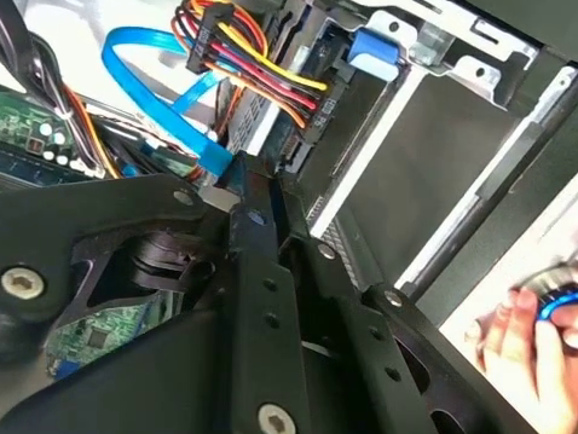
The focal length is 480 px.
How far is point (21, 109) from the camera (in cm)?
31.1
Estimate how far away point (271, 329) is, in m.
0.078
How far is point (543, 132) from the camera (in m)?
0.163
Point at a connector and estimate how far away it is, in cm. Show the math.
Pixel: (217, 15)
Edge pixels: (197, 74), (221, 4)
Span in the image = √((221 − 197)² + (74 − 4)²) = 74 px
Real span ≈ 2.5 cm
Distance from the camera = focal length × real span ÷ span in the image = 480 × 2.5 ÷ 74 = 16.2 cm
